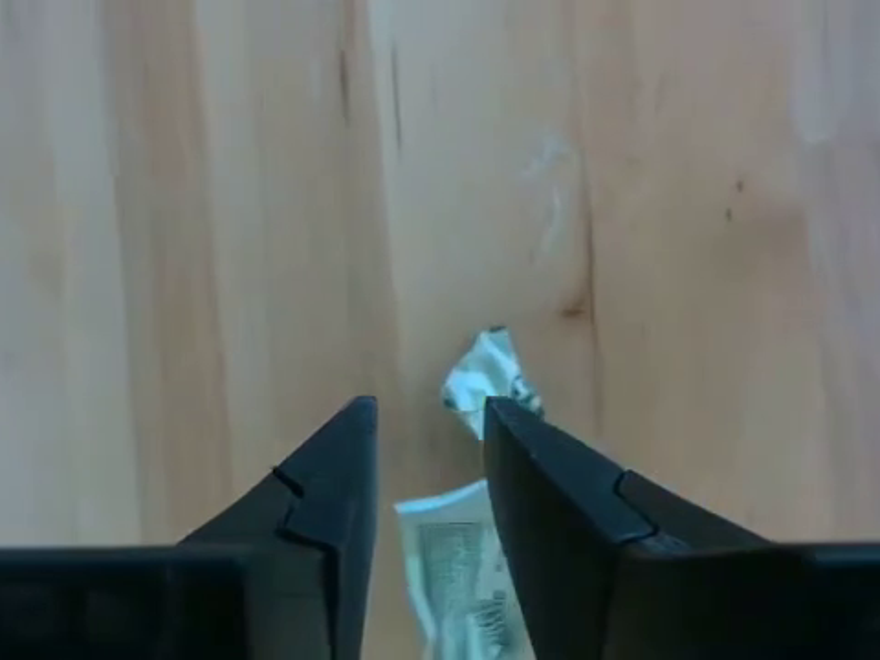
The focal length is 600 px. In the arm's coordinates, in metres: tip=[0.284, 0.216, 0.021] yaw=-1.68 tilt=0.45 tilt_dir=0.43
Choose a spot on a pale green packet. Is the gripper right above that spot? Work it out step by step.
Pale green packet: at (466, 604)
Spot straight below the gripper: (460, 412)
Error right in the image ≈ 0.002 m
Error up in the image ≈ -0.038 m
Image right, in the arm's axes = (cos(yaw), sin(yaw)) = (cos(-1.68), sin(-1.68)) = (-0.109, -0.994)
Image up, in the arm's axes = (-sin(yaw), cos(yaw)) = (0.994, -0.109)
Move = error right · image right + error up · image up = 0.002 · (-0.109, -0.994) + (-0.038) · (0.994, -0.109) = (-0.038, 0.002) m
Target = tip + move = (0.284, 0.216) + (-0.038, 0.002) = (0.246, 0.218) m
Length of the move = √((-0.038)² + 0.002²) = 0.038 m
Lined up (within 0.02 m)? 0.038 ≥ 0.02, so no
